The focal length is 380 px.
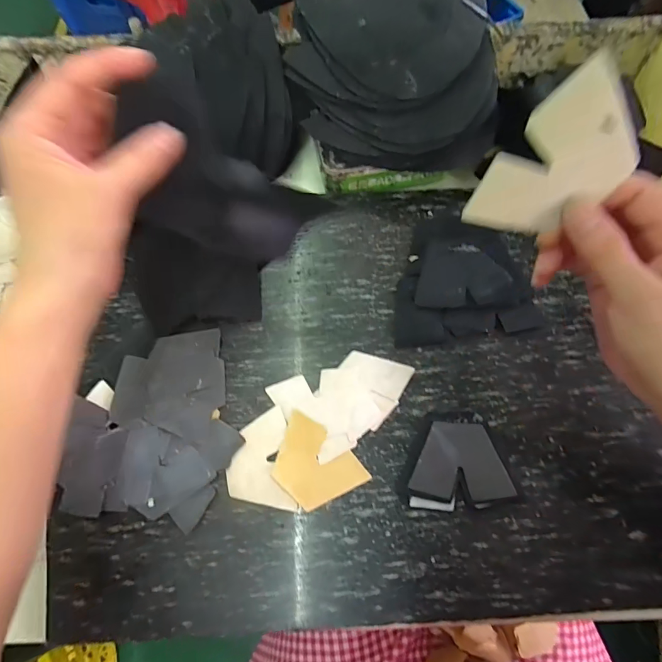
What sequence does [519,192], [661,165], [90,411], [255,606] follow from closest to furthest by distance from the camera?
[519,192] < [255,606] < [90,411] < [661,165]

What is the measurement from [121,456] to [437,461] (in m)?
0.26

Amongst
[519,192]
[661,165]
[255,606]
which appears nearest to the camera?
[519,192]

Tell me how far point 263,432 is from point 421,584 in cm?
16.8

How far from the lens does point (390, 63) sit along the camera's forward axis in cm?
35.8

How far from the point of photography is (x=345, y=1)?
0.36m

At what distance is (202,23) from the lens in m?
0.35

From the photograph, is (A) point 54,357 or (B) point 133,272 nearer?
(A) point 54,357

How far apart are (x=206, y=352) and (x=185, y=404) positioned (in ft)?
0.16

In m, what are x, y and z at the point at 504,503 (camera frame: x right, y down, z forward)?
(0.138, 0.137, 0.300)

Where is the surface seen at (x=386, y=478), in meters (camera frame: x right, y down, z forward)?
(0.046, 0.121, 0.310)

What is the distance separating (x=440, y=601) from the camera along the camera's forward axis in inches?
10.97

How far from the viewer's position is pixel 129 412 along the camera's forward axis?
0.33 meters

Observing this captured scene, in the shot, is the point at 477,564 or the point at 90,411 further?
the point at 90,411

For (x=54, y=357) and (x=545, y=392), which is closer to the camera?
(x=54, y=357)

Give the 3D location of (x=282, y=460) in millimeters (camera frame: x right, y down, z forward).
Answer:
(-40, 108, 312)

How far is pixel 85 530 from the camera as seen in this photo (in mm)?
297

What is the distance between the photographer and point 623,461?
1.020 ft

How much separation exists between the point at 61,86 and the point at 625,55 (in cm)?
54.6

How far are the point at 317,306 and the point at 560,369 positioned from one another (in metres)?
0.23

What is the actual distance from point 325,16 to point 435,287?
0.28m

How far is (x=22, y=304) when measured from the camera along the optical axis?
0.19m

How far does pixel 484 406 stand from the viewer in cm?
33.1
